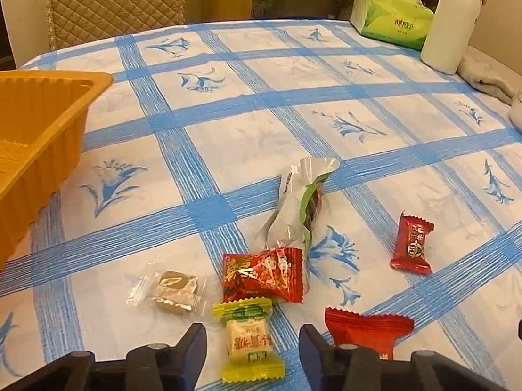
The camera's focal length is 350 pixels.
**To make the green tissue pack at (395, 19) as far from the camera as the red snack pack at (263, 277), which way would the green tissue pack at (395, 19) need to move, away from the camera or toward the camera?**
toward the camera

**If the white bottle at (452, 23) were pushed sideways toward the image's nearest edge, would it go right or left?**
right

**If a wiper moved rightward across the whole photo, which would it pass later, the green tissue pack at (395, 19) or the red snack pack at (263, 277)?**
the green tissue pack

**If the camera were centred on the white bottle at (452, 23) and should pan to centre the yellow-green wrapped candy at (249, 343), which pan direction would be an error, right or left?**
right

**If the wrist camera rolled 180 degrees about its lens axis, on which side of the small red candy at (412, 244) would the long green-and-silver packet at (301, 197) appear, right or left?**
right

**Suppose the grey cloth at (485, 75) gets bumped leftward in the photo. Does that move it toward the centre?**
yes

